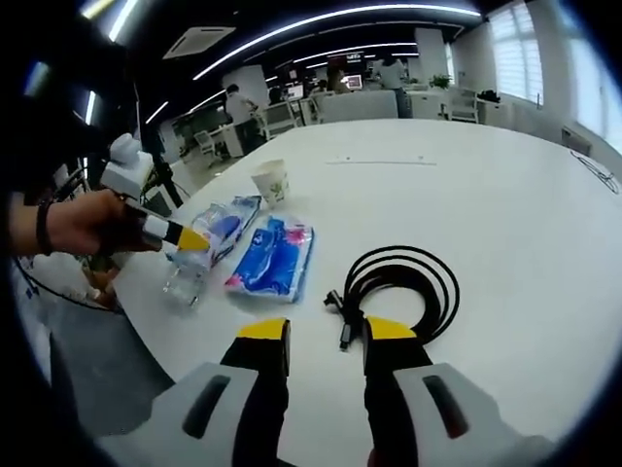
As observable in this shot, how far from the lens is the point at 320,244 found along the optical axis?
0.295 metres

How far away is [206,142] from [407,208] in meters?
4.770

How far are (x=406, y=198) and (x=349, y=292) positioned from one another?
0.215 m

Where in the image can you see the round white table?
[505, 194]

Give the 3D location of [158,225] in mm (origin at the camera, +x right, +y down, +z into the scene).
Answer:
(-193, -3, 189)

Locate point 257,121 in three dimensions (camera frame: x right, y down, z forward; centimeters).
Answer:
(-113.8, -191.4, 320.0)

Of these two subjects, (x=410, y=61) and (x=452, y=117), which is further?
(x=410, y=61)

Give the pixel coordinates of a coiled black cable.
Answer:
[400, 280]

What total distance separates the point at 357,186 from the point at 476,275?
0.282 m

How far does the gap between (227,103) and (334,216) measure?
3.848 meters

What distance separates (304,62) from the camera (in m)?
4.020

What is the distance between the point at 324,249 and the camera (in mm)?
286

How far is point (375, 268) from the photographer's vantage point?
242 mm

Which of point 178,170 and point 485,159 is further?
point 178,170

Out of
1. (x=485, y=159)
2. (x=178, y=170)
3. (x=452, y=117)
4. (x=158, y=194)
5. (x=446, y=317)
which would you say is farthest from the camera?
(x=452, y=117)

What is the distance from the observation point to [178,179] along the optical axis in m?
1.639

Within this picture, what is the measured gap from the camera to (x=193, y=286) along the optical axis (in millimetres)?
257

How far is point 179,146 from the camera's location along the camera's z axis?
4.024 m

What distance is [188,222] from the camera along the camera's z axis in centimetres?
46.4
